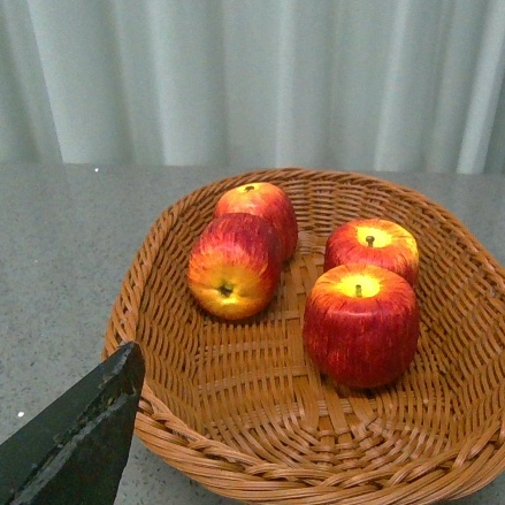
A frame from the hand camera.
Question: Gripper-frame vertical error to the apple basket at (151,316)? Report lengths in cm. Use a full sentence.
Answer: The up/down offset of the apple basket at (151,316) from the tool axis, in gripper coordinates, is 9.9 cm down.

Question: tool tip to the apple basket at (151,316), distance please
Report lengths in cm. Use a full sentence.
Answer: From the fingertips, the distance to the apple basket at (151,316) comes to 19.3 cm.

